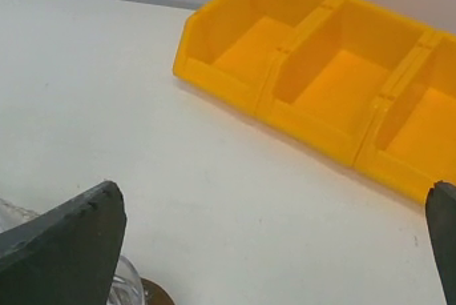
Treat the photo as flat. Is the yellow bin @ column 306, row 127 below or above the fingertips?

above

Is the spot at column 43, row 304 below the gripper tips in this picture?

yes

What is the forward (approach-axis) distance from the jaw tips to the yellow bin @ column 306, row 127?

26.5 centimeters

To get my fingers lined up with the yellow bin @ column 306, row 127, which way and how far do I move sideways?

right by 2.7 centimeters

